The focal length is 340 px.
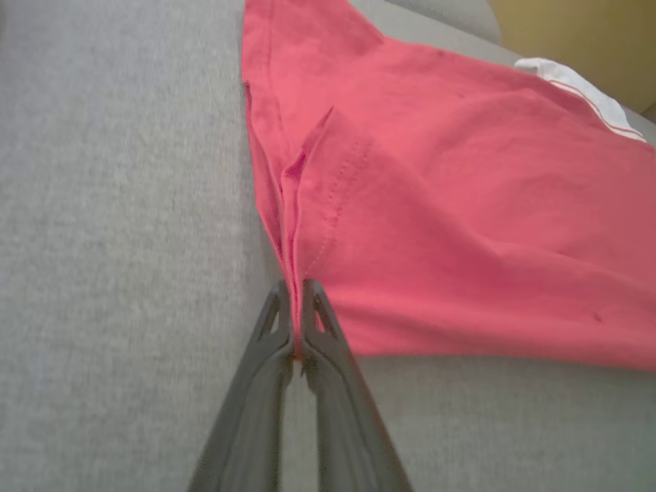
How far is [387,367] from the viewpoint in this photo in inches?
5.56

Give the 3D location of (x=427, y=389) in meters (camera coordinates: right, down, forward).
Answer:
(0.043, 0.062, 0.145)

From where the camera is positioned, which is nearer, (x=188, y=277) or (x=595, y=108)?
(x=188, y=277)

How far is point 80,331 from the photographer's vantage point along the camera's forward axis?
10.2 centimetres

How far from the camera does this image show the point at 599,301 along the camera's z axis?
0.626ft

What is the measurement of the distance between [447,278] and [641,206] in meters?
0.242

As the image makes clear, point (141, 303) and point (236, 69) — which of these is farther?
point (236, 69)

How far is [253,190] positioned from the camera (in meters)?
0.150

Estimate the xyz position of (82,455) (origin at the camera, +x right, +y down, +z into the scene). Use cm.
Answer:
(-7.6, 6.5, 9.1)

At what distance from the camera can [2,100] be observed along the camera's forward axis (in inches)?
4.90

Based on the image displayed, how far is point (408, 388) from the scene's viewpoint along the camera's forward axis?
14.2 cm

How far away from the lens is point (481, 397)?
0.154 m

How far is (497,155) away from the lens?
9.21 inches

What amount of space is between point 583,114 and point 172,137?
0.354 m

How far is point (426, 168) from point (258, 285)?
0.123 metres

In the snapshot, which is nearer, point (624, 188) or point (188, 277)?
point (188, 277)

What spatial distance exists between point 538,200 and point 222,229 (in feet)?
0.661
